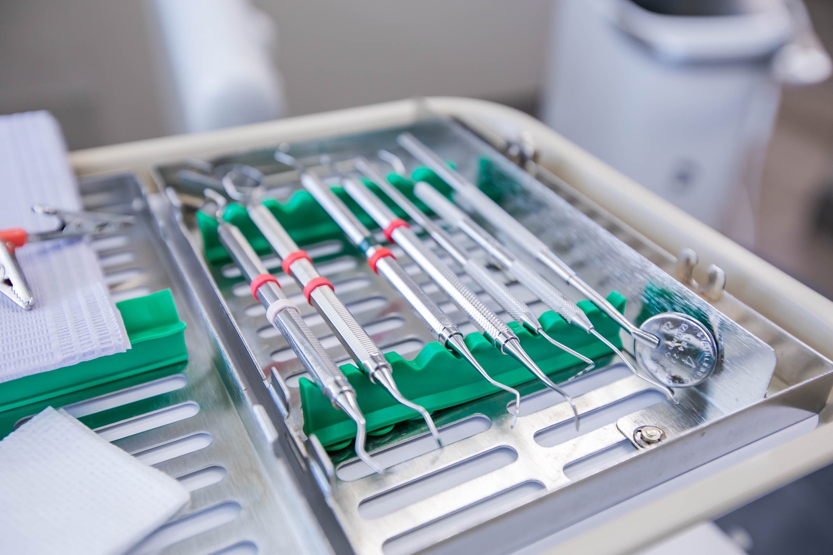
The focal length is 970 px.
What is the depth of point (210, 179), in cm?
36.8
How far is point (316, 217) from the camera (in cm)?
36.0
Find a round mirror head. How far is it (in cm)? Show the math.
Pixel: (677, 350)
Edge pixels: (640, 325), (711, 372)
Size in the image = √((711 - 640)² + (372 - 325)²) = 85 px
True size ≈ 2.6 cm
Distance = focal length · true size / size in the image = 970 · 2.6 / 85 = 29.7 cm
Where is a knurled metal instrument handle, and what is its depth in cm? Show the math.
Pixel: (519, 233)
Edge pixels: (399, 135), (657, 343)
Size in the image = √((657 - 399)² + (343 - 135)²) = 331 px
True size ≈ 11.7 cm
Distance = focal length · true size / size in the image = 970 · 11.7 / 331 = 34.3 cm
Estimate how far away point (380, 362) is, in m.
0.270
